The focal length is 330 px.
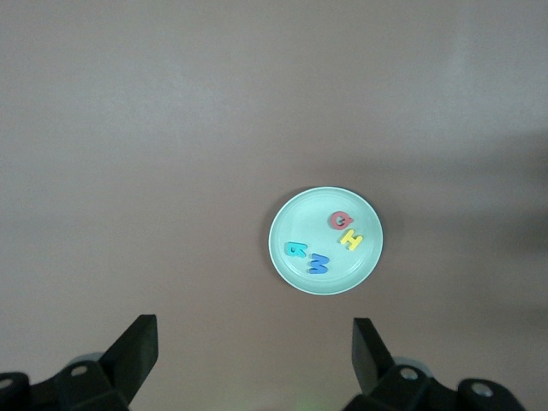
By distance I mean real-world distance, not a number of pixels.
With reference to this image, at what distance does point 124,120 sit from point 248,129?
210 mm

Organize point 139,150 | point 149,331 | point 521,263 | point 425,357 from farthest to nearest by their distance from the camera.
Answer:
point 425,357, point 521,263, point 139,150, point 149,331

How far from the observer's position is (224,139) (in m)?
0.57

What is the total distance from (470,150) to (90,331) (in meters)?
0.79

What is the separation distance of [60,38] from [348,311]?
2.253ft

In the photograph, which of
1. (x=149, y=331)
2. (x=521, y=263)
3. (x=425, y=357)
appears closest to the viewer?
(x=149, y=331)

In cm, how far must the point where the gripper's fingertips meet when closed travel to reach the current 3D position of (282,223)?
43.1

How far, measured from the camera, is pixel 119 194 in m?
0.59

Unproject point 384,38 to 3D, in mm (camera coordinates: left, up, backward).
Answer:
(-174, 277, -534)

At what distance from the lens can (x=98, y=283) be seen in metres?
0.62

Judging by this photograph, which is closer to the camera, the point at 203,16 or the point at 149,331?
the point at 149,331

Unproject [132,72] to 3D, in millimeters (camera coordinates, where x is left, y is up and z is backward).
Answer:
(237, 225, -541)

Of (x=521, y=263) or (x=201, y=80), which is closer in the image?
(x=201, y=80)

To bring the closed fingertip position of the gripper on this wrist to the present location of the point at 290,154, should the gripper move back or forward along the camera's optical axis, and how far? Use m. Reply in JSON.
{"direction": "forward", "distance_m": 0.409}

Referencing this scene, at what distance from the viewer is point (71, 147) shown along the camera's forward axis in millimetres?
566

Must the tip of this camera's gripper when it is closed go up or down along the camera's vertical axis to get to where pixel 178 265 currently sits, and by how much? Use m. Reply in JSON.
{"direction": "down", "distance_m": 0.042}

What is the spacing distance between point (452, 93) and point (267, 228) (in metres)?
0.39

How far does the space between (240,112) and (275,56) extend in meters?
0.11

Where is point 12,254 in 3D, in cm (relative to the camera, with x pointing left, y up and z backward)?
(48.9, -8.4, -60.8)

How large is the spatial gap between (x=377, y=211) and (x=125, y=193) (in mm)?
450

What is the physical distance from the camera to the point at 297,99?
553 millimetres

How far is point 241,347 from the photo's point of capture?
2.151 feet

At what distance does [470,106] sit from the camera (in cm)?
55.9

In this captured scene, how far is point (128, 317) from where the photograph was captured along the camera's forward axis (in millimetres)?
639

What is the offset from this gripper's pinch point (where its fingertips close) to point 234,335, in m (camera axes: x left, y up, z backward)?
(0.073, -0.185, -0.485)

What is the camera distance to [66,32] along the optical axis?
1.728 feet

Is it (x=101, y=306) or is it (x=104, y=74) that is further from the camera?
(x=101, y=306)
